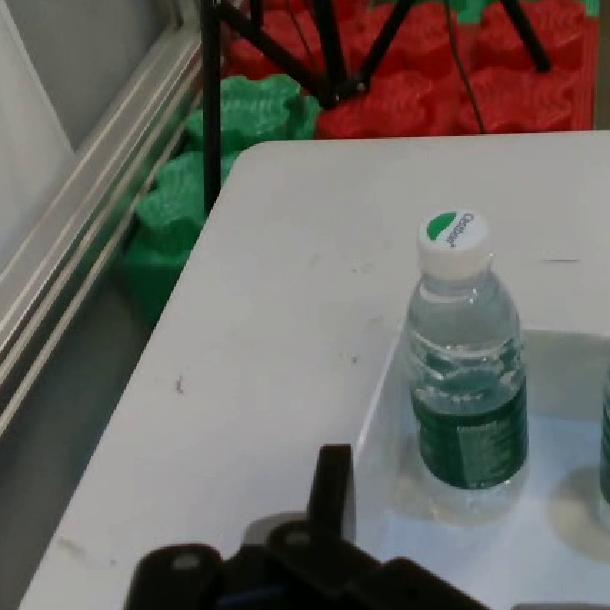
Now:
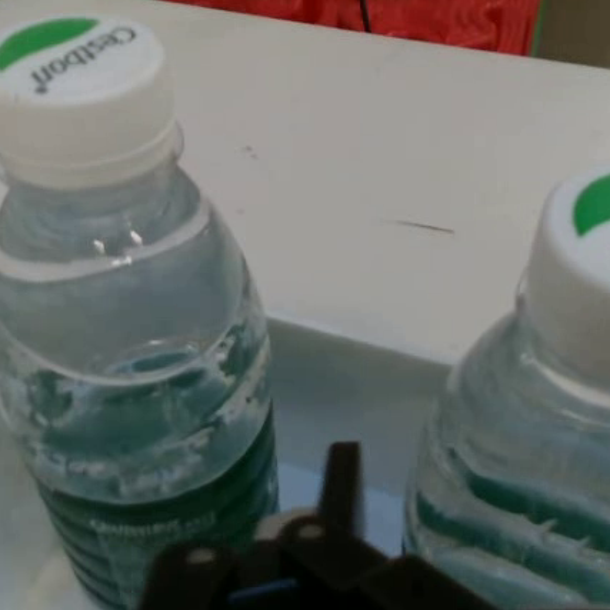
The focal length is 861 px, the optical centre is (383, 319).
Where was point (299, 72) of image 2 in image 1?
[448, 171]
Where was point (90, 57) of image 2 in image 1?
[462, 229]
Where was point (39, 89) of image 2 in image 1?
[451, 245]
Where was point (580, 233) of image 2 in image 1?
out of view
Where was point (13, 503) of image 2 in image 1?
[386, 444]
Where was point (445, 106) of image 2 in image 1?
[552, 177]
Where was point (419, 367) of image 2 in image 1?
[588, 340]
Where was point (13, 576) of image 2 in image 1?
[387, 486]
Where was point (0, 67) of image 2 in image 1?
[432, 238]
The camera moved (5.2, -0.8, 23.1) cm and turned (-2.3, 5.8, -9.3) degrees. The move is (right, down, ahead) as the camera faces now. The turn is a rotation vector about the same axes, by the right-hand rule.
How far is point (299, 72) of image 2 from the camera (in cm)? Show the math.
In image 1: (448, 171)
Lens distortion: small
Corrected for the turn = (448, 171) rotated by (2.3, -5.8, 9.3) degrees = (387, 141)
Parallax in x = 387 - 299 = 88 px
Pixels from centre = 387 - 383 = 4 px
Depth = (focal length * move right - pixels from centre * move ahead) / parallax = (861 * 5.2 - 4 * 23.1) / 88 = (4477.2 - 92.4) / 88 = 4384.8 / 88 = 49.8 cm
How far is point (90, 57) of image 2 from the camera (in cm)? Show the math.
In image 1: (462, 229)
Lens distortion: small
Corrected for the turn = (462, 229) rotated by (2.3, -5.8, 9.3) degrees = (391, 201)
Parallax in x = 391 - 90 = 301 px
Pixels from centre = 391 - 383 = 8 px
Depth = (focal length * move right - pixels from centre * move ahead) / parallax = (861 * 5.2 - 8 * 23.1) / 301 = (4477.2 - 184.8) / 301 = 4292.4 / 301 = 14.3 cm
